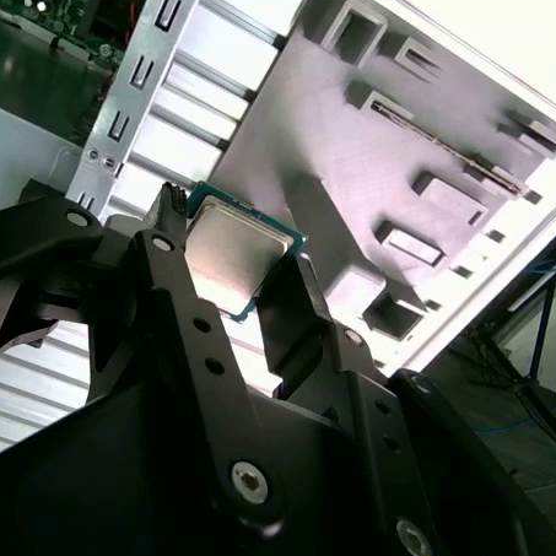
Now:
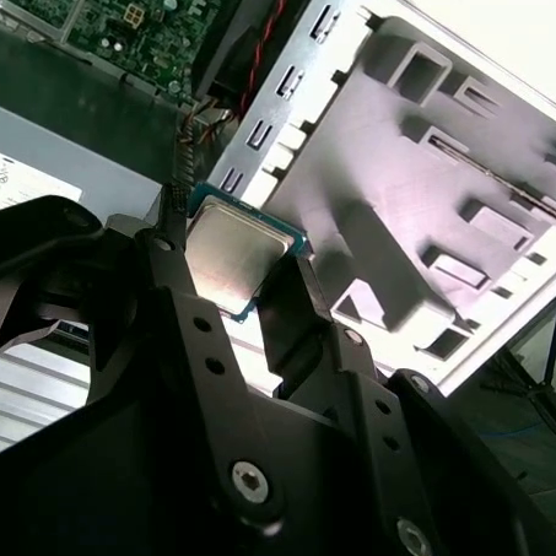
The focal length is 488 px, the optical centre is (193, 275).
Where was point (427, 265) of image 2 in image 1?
[380, 241]
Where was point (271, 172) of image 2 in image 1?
[216, 144]
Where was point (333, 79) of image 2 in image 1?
[274, 44]
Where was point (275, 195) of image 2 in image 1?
[219, 168]
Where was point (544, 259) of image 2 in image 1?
[503, 236]
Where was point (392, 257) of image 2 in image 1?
[330, 226]
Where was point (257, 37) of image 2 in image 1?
out of view
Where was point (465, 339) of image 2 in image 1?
[420, 317]
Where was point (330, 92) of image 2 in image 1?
[271, 58]
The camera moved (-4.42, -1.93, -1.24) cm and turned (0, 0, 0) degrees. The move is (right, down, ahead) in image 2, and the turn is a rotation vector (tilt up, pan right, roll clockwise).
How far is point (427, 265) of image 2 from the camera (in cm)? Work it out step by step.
In image 1: (380, 241)
Lens distortion: small
Corrected for the turn = (380, 241) rotated by (0, 0, 0) degrees = (380, 241)
Shift in x = 380 - 427 = -47 px
Pixels from centre = 380 - 193 = 187 px
Depth = (focal length * move right - pixels from centre * move ahead) / shift = (488 * (-4.42) - 187 * (-1.24)) / (-47) = (-2156.96 - (-231.88)) / (-47) = -1925.08 / (-47) = 41.0 cm
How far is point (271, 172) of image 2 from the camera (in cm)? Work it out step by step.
In image 1: (216, 144)
Lens distortion: small
Corrected for the turn = (216, 144) rotated by (0, 0, 0) degrees = (216, 144)
Shift in x = 216 - 271 = -55 px
Pixels from centre = 216 - 193 = 23 px
Depth = (focal length * move right - pixels from centre * move ahead) / shift = (488 * (-4.42) - 23 * (-1.24)) / (-55) = (-2156.96 - (-28.52)) / (-55) = -2128.44 / (-55) = 38.7 cm
